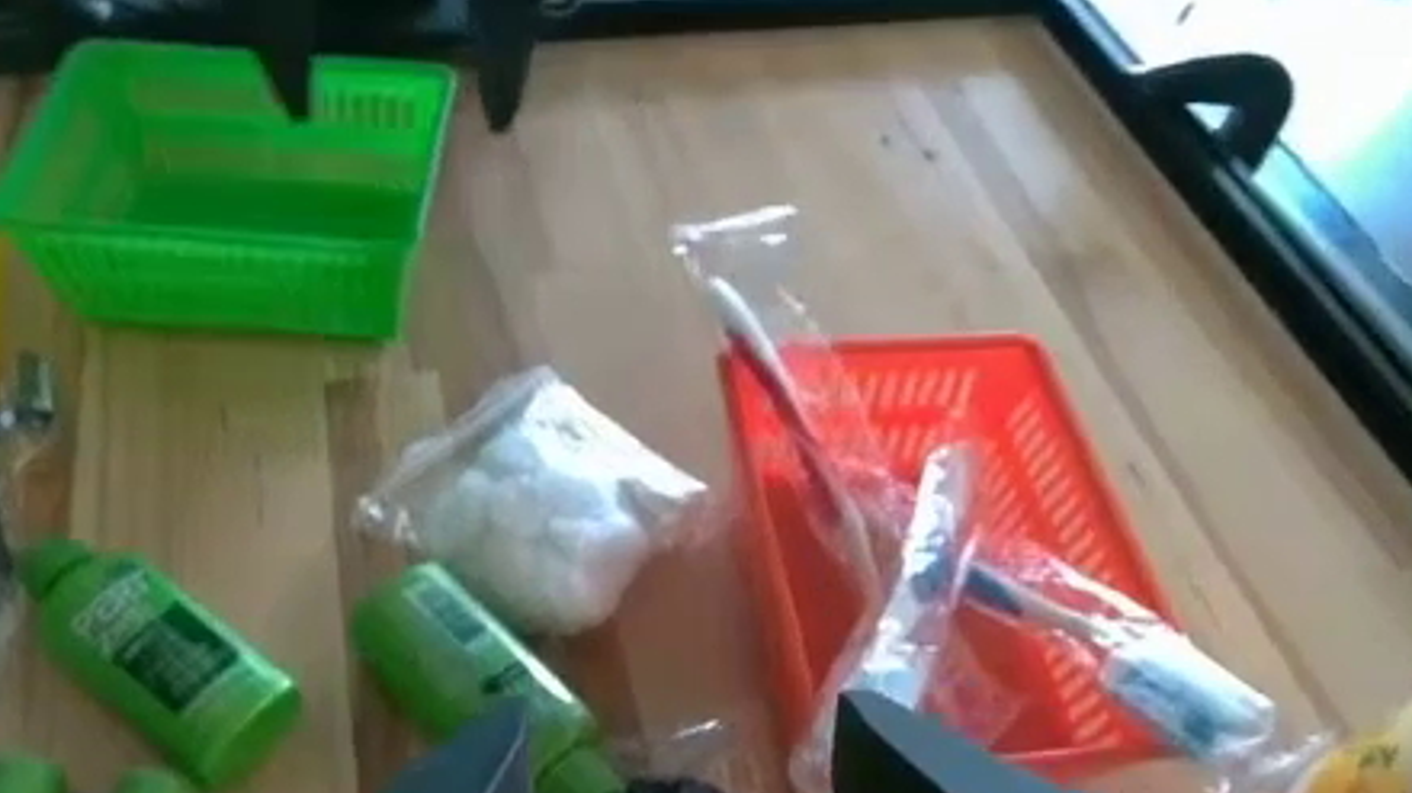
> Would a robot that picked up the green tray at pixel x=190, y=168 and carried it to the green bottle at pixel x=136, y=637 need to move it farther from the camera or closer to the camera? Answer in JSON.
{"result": "closer"}
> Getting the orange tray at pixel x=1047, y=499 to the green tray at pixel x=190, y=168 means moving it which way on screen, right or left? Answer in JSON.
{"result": "left"}
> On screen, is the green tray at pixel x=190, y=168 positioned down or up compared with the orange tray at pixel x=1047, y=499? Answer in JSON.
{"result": "up"}
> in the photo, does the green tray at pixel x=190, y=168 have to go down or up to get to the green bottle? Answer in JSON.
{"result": "down"}
